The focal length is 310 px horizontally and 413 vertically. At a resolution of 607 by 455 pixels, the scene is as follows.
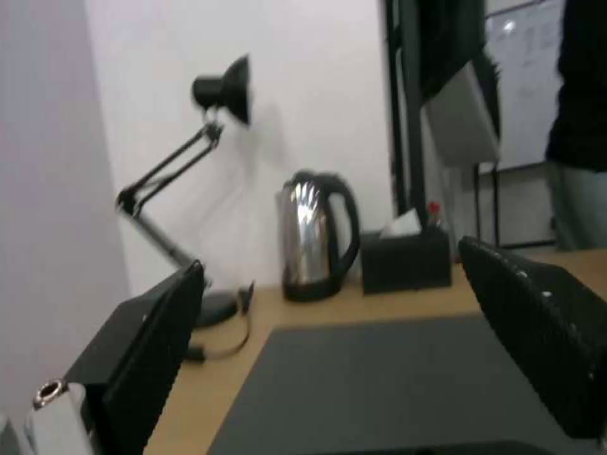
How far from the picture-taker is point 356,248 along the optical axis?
2.411 feet

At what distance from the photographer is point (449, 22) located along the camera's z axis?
74.4 centimetres

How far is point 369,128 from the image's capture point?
804 mm

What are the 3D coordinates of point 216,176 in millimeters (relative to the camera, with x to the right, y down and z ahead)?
(-252, -121, 885)

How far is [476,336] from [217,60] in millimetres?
782

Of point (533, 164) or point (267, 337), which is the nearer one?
point (267, 337)

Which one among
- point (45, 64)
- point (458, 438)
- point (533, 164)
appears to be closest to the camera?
point (458, 438)

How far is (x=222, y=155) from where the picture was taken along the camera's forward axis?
87.5 cm

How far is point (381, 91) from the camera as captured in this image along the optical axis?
2.582ft

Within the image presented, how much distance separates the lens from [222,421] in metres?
0.394

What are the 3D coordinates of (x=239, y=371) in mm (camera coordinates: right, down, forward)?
(-104, 168, 498)

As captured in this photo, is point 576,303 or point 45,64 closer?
point 576,303

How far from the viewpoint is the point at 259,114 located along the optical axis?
0.843 metres

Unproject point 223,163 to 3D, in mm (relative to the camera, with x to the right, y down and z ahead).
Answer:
(-230, -148, 877)

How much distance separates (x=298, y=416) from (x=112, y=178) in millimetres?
847

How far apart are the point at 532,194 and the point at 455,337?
2.740m

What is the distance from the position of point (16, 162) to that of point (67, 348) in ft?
1.162

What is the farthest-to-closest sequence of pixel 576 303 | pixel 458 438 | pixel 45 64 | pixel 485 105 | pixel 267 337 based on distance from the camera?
pixel 485 105 → pixel 45 64 → pixel 267 337 → pixel 458 438 → pixel 576 303

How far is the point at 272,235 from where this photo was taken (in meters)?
0.882

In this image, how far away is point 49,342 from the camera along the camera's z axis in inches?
29.01

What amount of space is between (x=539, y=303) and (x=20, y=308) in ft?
3.031

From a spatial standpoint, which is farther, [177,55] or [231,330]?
[177,55]

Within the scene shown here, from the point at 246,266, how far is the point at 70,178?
1.618ft
